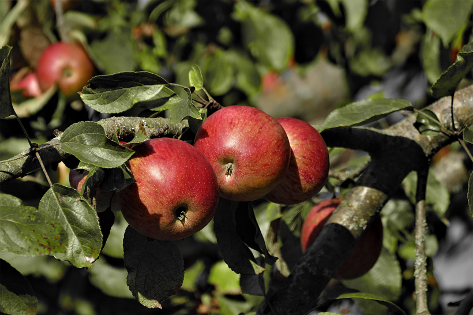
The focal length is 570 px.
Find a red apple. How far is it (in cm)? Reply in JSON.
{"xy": [169, 190], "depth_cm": 37.5}
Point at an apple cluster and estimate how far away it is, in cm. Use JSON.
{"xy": [217, 172], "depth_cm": 41.7}
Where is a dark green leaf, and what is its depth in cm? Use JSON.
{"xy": [128, 97], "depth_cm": 43.5}
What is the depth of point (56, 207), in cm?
36.8
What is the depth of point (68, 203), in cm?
36.7
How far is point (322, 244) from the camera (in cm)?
49.6
